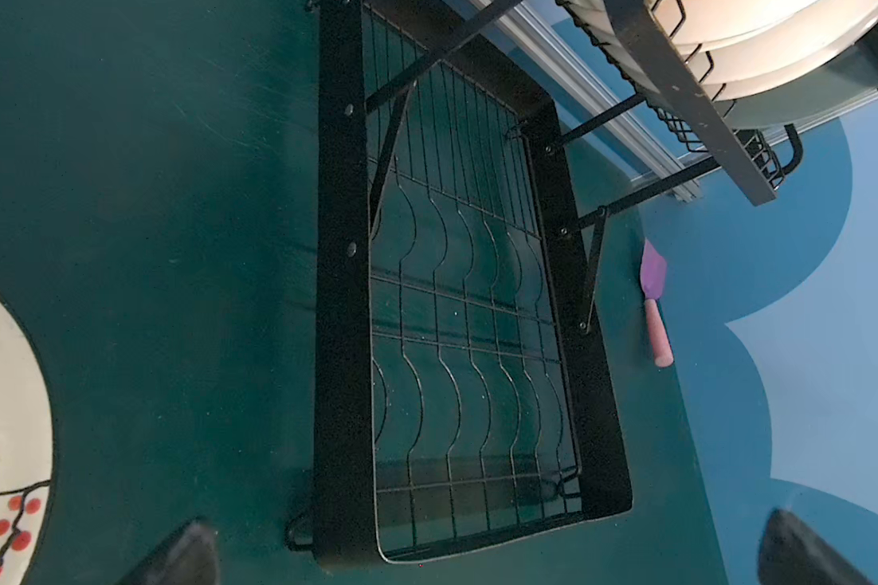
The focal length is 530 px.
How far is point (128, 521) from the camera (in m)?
0.236
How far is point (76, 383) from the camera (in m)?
0.238
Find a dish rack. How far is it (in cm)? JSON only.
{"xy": [470, 449], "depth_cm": 41.2}
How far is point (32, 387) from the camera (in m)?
0.214
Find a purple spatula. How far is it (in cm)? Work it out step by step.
Location: (651, 276)
Edge pixels: (651, 243), (659, 367)
Span in the image = √((659 − 651)² + (367 − 243)²) = 124 px
True span ≈ 18.4 cm
Depth = focal length × true span ÷ span in the image = 530 × 18.4 ÷ 124 = 78.6 cm
